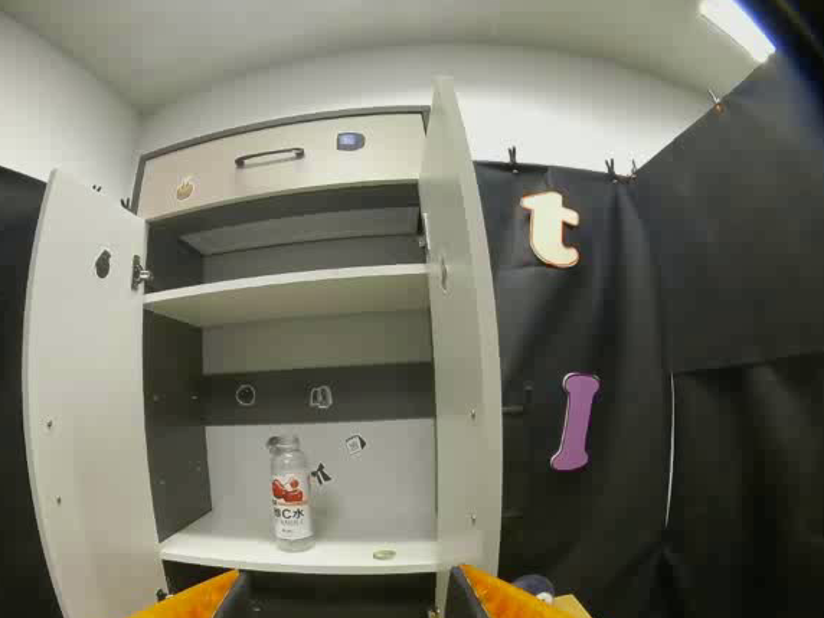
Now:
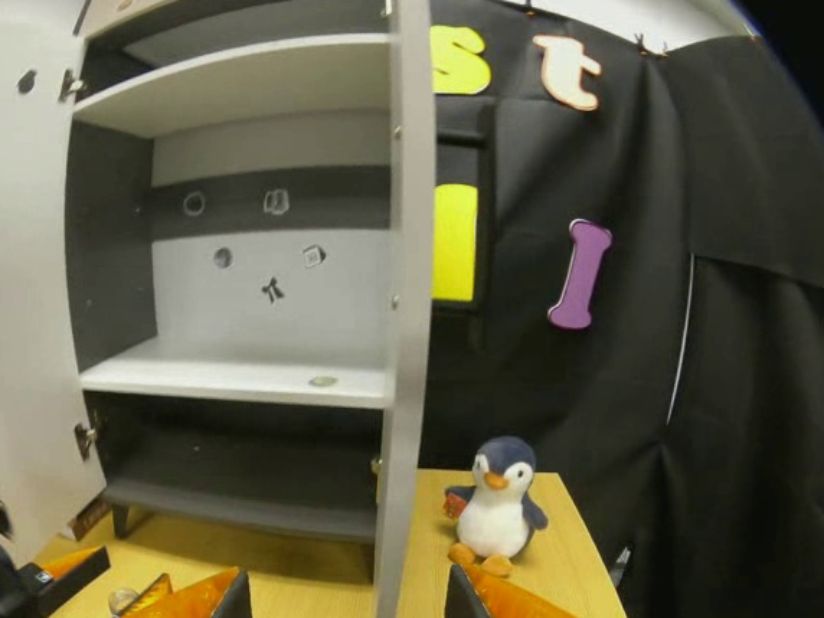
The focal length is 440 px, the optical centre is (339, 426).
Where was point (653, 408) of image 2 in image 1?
[650, 520]
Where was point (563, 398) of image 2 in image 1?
[570, 530]
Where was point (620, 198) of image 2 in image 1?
[604, 337]
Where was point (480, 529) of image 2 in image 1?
out of view
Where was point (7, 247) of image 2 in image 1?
[95, 424]
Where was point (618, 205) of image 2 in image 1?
[603, 344]
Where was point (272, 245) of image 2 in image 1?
[318, 435]
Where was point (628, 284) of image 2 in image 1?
[617, 418]
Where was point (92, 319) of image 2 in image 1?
[165, 496]
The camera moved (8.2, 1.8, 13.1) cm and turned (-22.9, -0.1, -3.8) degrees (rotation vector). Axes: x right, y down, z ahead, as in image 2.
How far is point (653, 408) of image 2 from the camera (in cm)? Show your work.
Match in image 1: (650, 520)
Lens distortion: too large to triangulate
Estimated depth ≈ 88.3 cm
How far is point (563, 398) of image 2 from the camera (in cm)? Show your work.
Match in image 1: (570, 530)
Lens distortion: too large to triangulate
Estimated depth ≈ 93.6 cm
